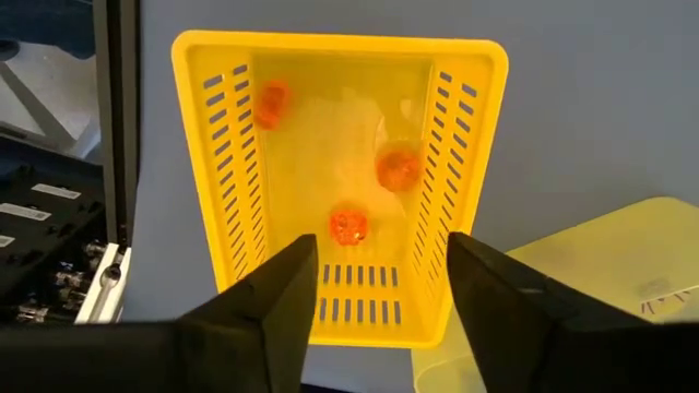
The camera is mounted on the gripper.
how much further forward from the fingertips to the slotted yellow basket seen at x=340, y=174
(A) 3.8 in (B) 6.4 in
A
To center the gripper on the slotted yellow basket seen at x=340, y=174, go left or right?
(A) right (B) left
B
